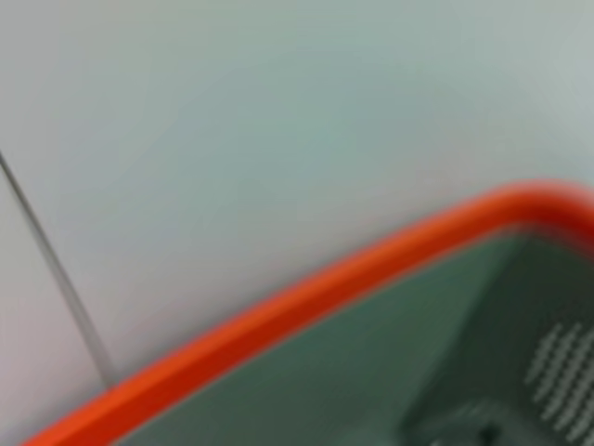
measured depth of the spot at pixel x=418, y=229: 0.32 metres
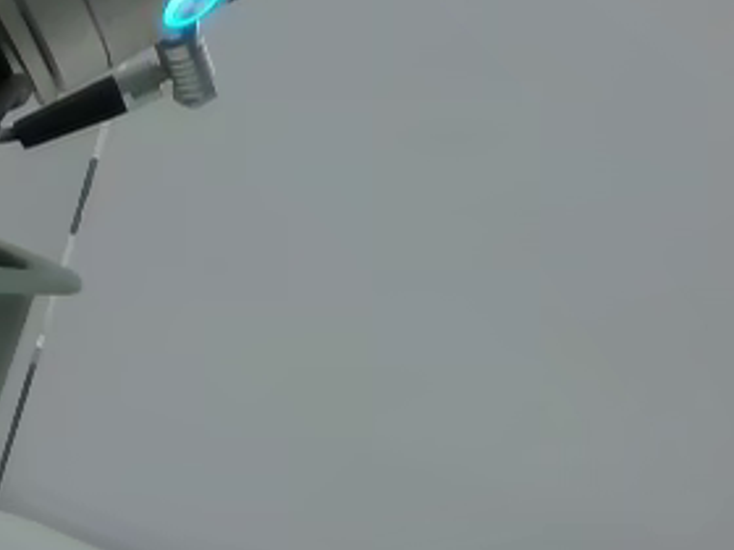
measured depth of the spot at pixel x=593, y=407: 0.83 metres
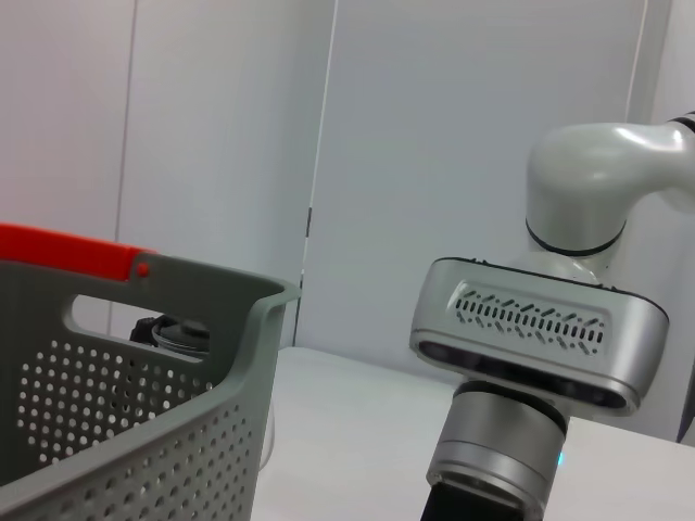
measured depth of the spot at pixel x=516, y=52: 0.84 metres
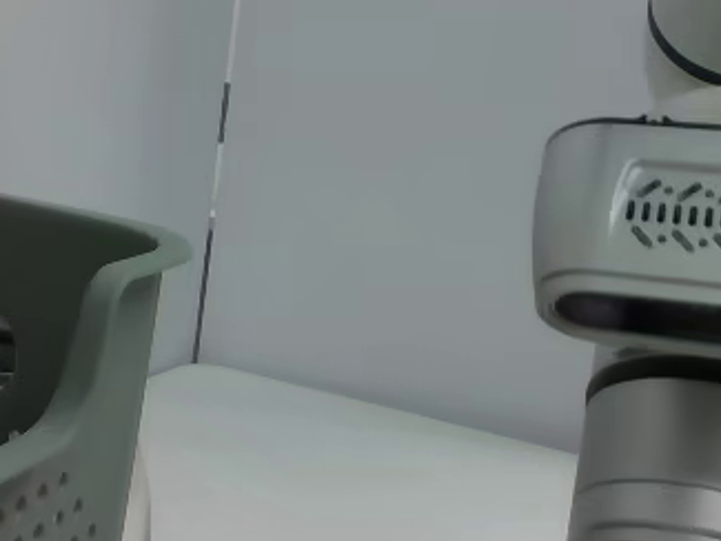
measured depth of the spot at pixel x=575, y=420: 0.92 metres
